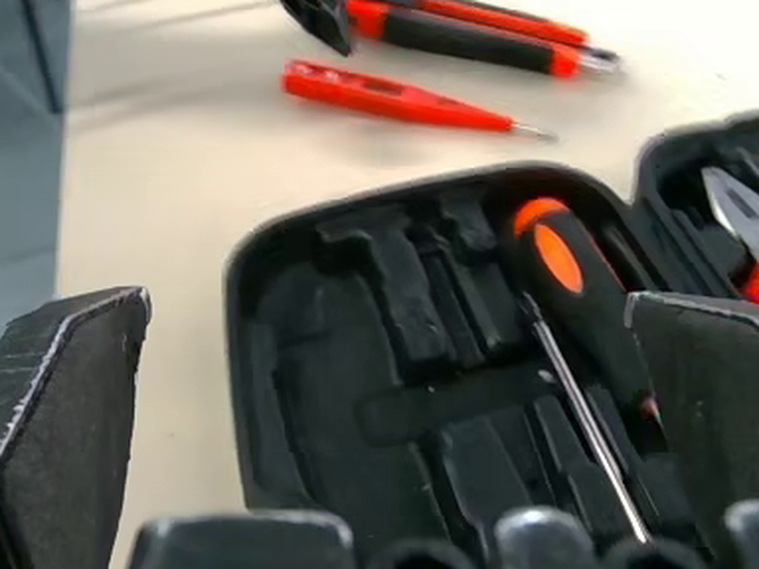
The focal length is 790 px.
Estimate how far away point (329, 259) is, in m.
0.274
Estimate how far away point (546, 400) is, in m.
0.233
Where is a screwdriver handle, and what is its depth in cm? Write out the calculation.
Position in the image: (578, 293)
Edge pixels: (559, 323), (619, 285)
Size in pixels = √((619 - 559)² + (323 - 285)²) = 71 px
Actual size ≈ 2.3 cm
Depth = focal length × actual size / size in pixels = 790 × 2.3 / 71 = 25.6 cm
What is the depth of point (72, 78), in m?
0.382
